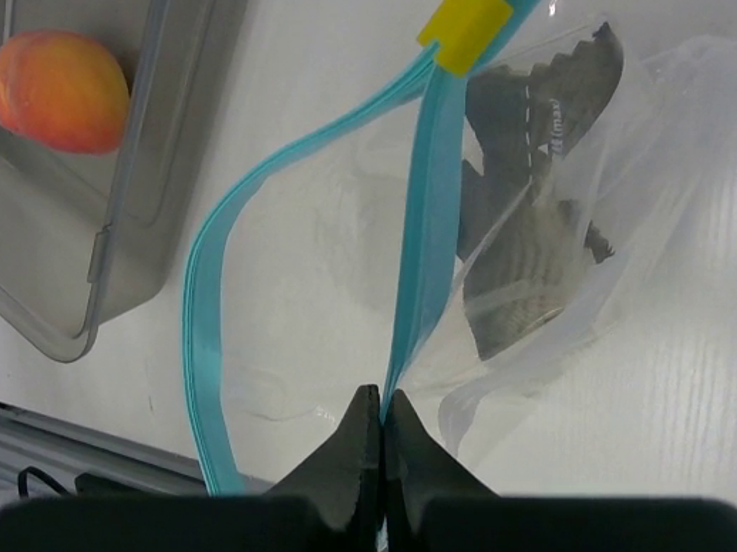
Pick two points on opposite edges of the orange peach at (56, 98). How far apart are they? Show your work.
True size ~ 6.9 cm
Opposite edges: (45, 144), (73, 33)
Size in pixels = sqrt((73 - 45)**2 + (144 - 33)**2) = 114 px
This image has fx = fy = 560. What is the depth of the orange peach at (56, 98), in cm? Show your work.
Distance = focal length * true size / size in pixels = 560 * 6.9 / 114 = 33.9 cm
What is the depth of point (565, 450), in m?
0.313
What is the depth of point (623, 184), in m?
0.261
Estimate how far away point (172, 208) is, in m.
0.399
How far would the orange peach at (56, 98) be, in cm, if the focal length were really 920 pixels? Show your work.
Distance = focal length * true size / size in pixels = 920 * 6.9 / 114 = 55.7 cm
